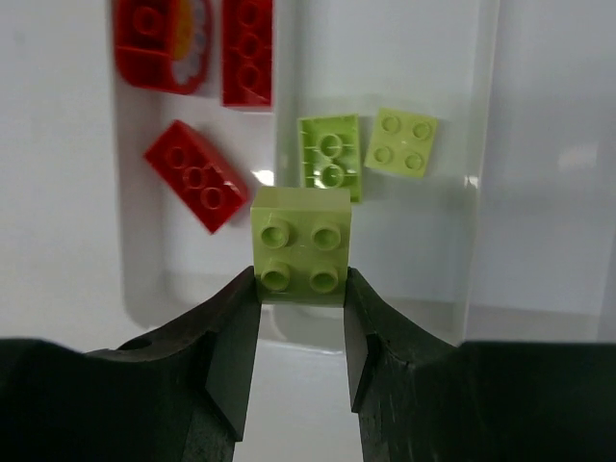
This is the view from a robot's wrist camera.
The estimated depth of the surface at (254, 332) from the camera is 13cm.
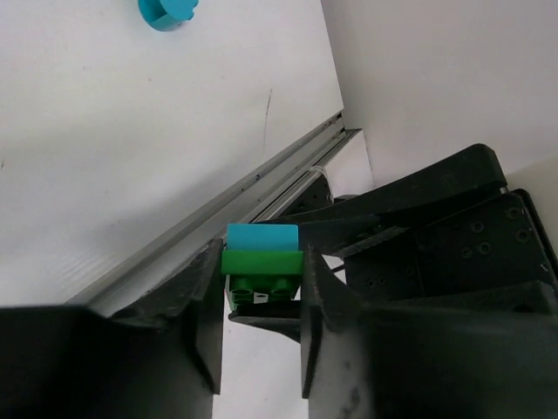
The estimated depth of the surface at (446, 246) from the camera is 16cm.
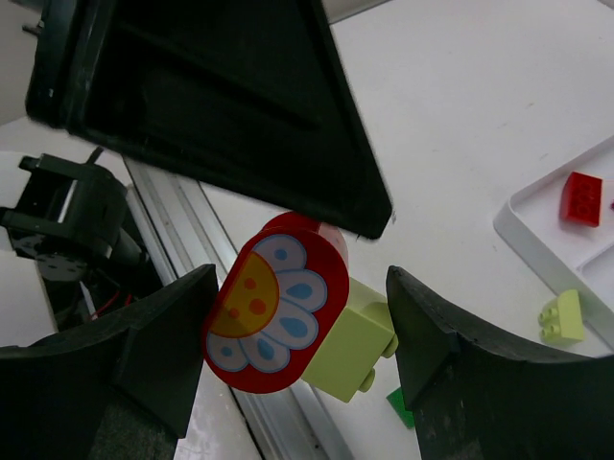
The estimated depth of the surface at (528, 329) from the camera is 36cm.
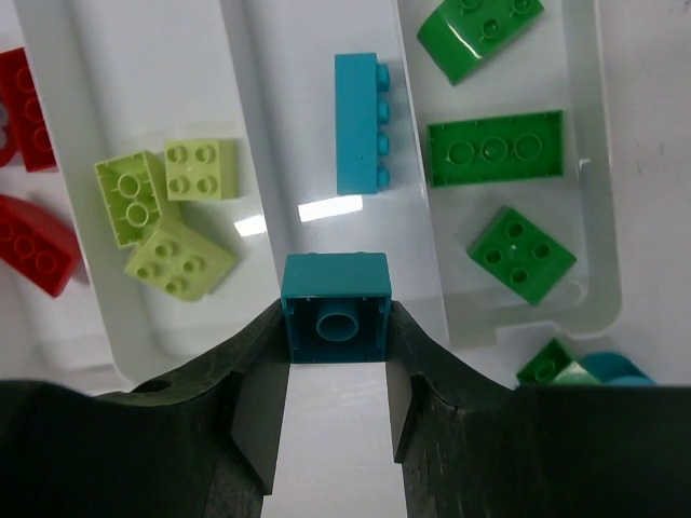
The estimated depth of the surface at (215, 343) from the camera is 26cm.
